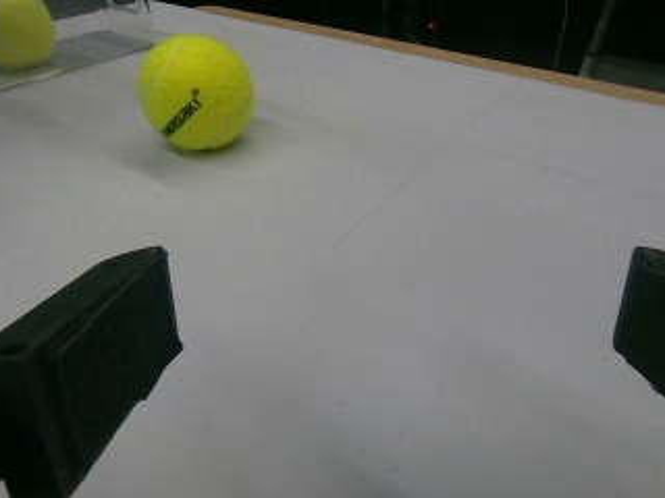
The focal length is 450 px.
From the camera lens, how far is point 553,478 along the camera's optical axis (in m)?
0.130

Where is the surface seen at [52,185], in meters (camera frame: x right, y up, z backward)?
(-0.155, 0.035, -0.259)

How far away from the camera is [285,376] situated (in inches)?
6.26

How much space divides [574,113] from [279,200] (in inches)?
9.48

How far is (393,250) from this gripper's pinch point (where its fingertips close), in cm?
10.1

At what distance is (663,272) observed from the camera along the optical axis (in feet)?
0.249

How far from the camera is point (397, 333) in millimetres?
173

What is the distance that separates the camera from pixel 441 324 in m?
0.176

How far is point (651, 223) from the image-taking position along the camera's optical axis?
0.226 meters

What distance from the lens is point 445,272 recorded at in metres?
0.199

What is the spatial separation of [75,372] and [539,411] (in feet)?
0.454

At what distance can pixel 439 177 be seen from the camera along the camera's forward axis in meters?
0.261

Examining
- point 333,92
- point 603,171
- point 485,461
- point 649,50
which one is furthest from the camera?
point 649,50

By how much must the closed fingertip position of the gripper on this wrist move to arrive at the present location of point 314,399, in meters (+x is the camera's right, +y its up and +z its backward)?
(-0.021, -0.044, -0.040)

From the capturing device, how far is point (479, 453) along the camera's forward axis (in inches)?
5.36

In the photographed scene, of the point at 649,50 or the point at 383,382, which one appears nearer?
the point at 383,382

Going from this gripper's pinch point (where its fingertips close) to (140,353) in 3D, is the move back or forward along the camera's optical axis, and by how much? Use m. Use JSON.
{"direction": "back", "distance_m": 0.034}

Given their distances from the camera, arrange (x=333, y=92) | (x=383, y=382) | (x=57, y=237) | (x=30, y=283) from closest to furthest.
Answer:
(x=383, y=382)
(x=30, y=283)
(x=57, y=237)
(x=333, y=92)

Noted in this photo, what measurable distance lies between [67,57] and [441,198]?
0.385 meters

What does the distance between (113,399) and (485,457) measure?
0.110 m

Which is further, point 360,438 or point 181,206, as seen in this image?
point 181,206

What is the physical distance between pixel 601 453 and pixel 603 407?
0.057 feet

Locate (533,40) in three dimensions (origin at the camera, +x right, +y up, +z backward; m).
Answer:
(0.674, 0.702, -1.474)

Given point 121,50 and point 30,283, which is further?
point 121,50

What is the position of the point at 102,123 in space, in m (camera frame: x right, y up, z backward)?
(-0.159, 0.087, -0.321)

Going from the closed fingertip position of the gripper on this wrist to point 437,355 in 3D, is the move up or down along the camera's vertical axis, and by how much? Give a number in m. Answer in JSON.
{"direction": "down", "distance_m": 0.033}

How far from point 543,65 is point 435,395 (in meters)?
1.641
